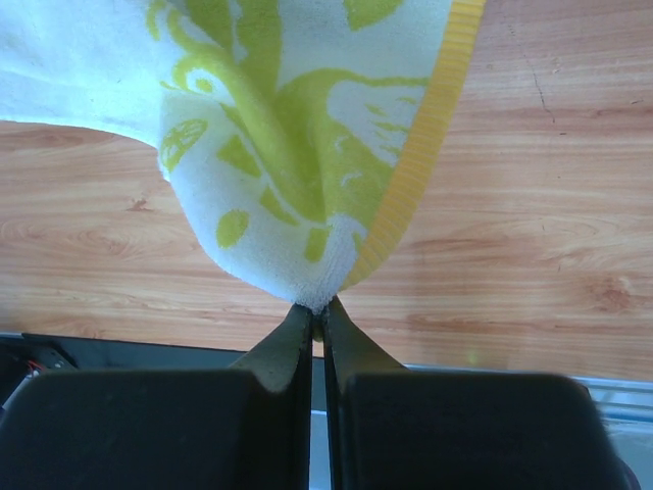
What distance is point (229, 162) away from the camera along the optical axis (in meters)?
0.18

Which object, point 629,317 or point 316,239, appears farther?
point 629,317

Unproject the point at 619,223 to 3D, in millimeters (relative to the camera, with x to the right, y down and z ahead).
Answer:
(183, -12, 240)

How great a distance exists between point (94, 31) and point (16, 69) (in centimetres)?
6.5

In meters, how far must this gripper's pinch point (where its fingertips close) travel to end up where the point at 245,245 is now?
0.03

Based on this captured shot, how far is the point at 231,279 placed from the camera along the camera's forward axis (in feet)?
1.16

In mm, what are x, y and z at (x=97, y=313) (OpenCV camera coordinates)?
(-255, 80, 445)

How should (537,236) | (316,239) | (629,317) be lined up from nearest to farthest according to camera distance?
(316,239) → (537,236) → (629,317)

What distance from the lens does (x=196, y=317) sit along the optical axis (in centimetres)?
41.0

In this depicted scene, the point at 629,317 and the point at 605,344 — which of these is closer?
the point at 629,317

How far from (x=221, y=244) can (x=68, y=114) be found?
170mm

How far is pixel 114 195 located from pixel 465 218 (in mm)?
261

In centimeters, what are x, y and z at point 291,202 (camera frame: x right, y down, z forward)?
(-1.2, -1.6, 16.1)

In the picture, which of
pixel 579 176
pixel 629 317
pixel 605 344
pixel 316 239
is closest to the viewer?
pixel 316 239

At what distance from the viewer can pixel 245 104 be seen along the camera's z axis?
0.20 metres

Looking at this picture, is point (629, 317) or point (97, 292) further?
point (97, 292)

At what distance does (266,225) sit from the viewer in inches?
6.08

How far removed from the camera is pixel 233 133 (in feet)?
0.63

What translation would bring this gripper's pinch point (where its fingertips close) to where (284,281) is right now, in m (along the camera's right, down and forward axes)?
(-0.012, -0.007, -0.010)

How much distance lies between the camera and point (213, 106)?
0.676 feet

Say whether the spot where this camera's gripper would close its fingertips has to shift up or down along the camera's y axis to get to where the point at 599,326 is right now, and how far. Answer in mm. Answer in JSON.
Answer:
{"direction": "down", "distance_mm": 45}

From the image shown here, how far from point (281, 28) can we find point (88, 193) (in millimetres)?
215

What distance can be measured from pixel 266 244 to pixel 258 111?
80 millimetres

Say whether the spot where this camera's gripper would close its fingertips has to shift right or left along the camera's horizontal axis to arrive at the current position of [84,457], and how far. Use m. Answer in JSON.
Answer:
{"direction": "left", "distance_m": 0.017}

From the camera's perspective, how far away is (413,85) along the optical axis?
0.20 metres

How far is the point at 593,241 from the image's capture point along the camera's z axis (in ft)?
0.83

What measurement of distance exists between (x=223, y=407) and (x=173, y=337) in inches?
17.91
